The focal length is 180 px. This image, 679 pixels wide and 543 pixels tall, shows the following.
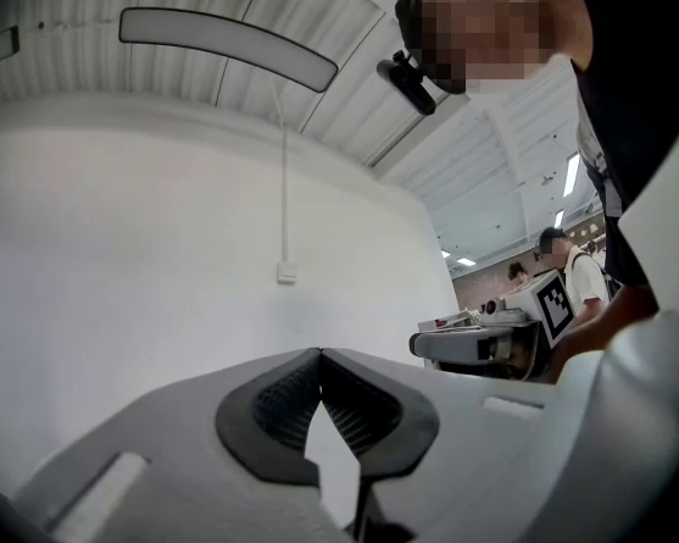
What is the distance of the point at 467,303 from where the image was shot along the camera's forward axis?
5941mm

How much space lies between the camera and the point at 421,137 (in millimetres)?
1382

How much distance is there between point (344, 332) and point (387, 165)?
5.500ft

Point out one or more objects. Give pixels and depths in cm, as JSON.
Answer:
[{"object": "wall socket", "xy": [285, 272], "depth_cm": 80.5}]

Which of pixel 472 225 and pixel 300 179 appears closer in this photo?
pixel 300 179

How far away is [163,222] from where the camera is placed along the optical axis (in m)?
0.558

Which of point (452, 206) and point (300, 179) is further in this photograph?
point (452, 206)

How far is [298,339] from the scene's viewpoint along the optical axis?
0.780 m

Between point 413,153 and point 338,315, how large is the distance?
165.2cm

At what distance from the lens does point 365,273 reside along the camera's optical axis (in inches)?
46.77

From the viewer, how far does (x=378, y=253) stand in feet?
4.456

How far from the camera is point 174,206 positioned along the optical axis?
0.600 m

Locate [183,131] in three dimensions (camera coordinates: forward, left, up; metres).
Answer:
(0.683, 0.908, 0.831)

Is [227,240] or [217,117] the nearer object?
[227,240]

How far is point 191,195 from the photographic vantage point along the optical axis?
0.660 meters

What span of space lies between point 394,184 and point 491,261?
549.0 cm

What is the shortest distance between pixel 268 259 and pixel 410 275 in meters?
1.184

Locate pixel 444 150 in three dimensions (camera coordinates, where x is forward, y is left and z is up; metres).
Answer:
(1.586, -1.127, 1.236)
